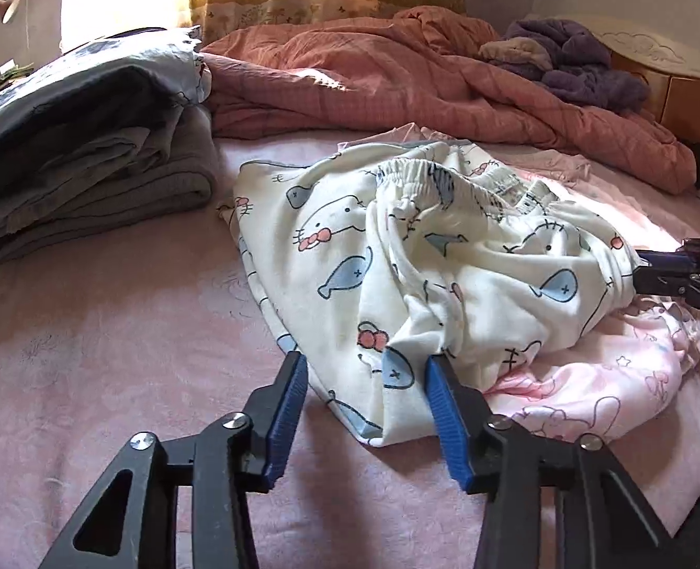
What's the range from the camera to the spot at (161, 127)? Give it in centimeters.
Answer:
It's 22.8 centimeters away.
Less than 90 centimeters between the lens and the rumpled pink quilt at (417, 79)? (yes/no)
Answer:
Yes.
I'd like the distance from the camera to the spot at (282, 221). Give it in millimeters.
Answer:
The depth is 191 millimeters.
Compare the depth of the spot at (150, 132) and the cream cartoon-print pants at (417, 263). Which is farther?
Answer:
The more distant is the spot at (150, 132).
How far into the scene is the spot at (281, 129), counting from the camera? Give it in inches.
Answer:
Estimated at 16.3 inches.
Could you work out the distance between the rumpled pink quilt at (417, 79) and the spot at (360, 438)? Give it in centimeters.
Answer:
They're about 48.5 centimeters apart.
